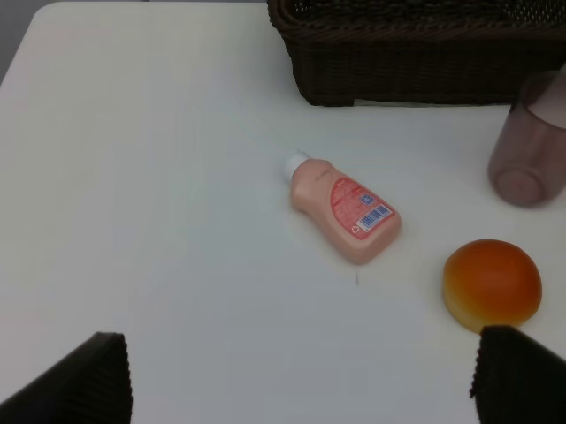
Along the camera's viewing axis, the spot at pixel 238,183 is 47.3 centimeters out.
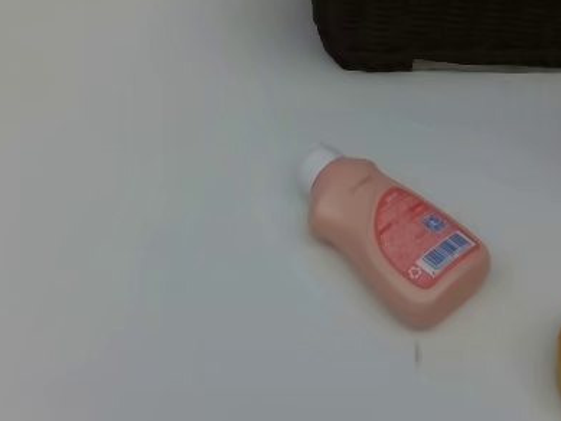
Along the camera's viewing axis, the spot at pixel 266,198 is 47.3 centimeters out.
